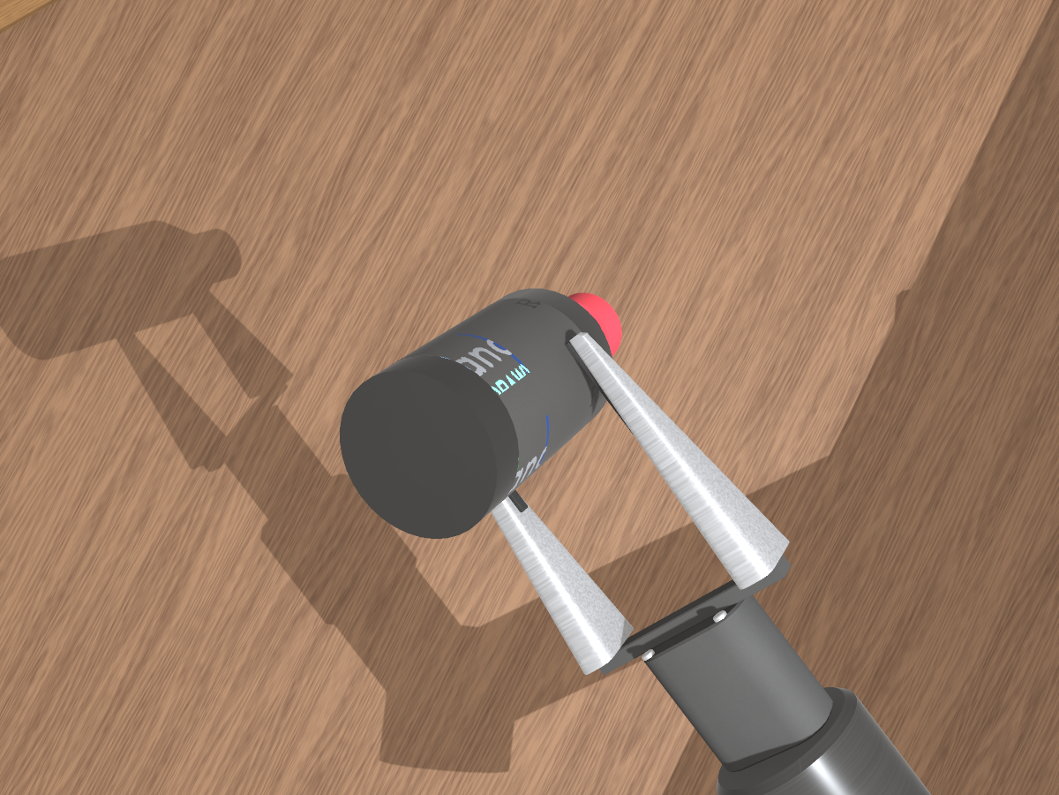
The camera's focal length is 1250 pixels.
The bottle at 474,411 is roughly 5.4 cm across.
